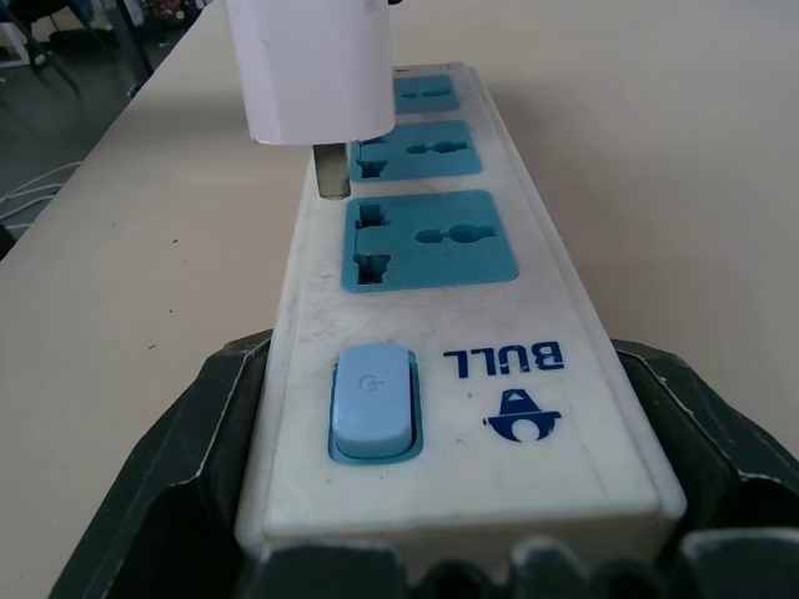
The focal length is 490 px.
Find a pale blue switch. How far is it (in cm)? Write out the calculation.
Position in the image: (371, 402)
Edge pixels: (333, 401), (411, 401)
Size in pixels = 411 - 333 = 78 px
Physical size: about 1.1 cm
Depth = focal length * physical size / size in pixels = 490 * 1.1 / 78 = 6.9 cm
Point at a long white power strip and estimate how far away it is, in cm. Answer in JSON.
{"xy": [437, 376], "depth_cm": 7.3}
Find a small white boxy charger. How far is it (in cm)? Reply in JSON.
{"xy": [313, 69], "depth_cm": 7.5}
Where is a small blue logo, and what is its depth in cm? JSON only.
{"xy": [524, 413], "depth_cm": 6.7}
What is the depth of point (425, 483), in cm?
6.2
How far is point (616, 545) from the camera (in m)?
0.062
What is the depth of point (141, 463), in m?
0.061
